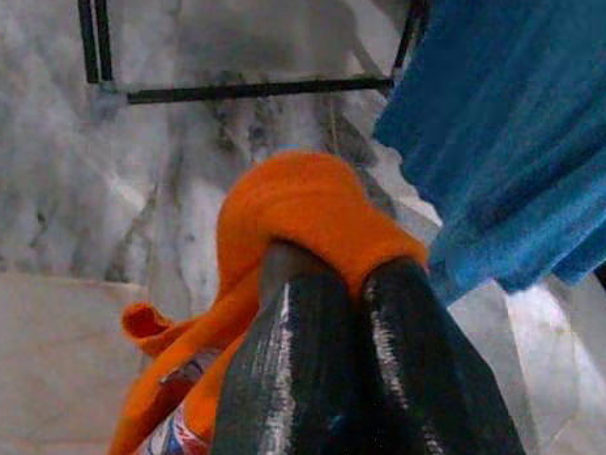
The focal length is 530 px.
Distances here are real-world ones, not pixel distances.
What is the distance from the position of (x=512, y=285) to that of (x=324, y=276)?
427 mm

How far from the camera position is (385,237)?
0.271 feet

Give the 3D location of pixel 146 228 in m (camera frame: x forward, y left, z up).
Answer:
(0.801, 0.238, -0.001)

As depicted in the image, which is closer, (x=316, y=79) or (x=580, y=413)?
(x=580, y=413)

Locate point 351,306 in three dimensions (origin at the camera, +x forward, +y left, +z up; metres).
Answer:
(0.074, -0.007, -0.011)

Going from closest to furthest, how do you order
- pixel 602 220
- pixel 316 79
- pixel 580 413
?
pixel 602 220, pixel 580 413, pixel 316 79

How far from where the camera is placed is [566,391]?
90.5 cm

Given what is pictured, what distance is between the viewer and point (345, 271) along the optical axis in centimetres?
7.8

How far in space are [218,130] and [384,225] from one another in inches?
34.47

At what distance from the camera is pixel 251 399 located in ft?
0.197

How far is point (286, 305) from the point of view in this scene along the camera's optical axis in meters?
0.069

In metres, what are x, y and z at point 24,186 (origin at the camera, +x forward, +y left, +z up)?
(0.774, 0.412, 0.061)

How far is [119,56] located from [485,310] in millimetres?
791

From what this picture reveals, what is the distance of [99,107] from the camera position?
834mm

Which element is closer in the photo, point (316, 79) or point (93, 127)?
point (93, 127)

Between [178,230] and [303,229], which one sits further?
[178,230]

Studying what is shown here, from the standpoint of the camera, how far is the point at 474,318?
2.991 feet

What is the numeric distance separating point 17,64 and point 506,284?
0.830 m

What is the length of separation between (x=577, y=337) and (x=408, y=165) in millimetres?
608

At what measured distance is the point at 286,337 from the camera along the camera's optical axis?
6.4 centimetres

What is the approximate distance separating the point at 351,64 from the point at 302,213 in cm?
110.3

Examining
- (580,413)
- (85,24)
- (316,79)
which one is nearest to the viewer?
(85,24)

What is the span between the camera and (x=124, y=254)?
771 mm
